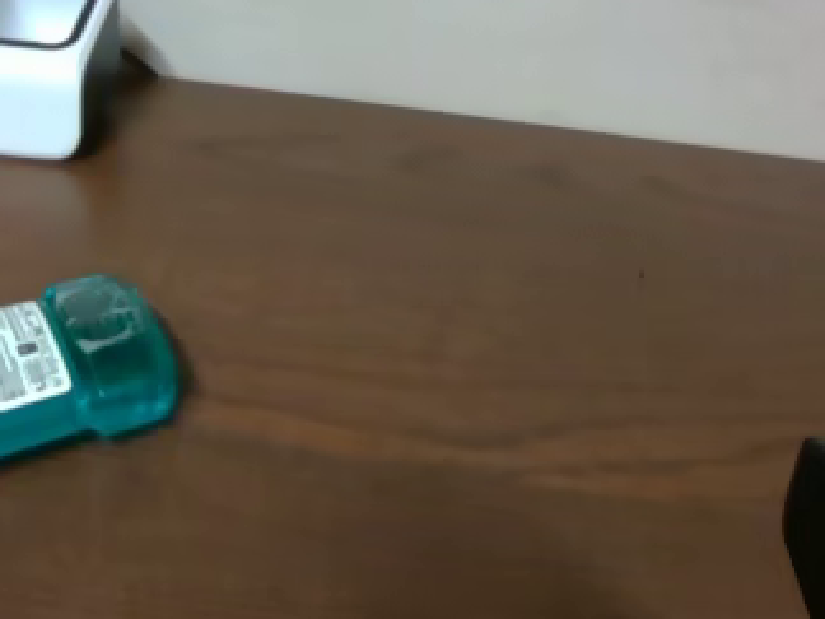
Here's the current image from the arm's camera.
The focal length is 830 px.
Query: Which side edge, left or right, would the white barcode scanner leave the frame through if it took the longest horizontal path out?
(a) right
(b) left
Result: (a) right
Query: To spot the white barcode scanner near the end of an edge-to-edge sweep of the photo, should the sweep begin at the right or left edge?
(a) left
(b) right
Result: (b) right
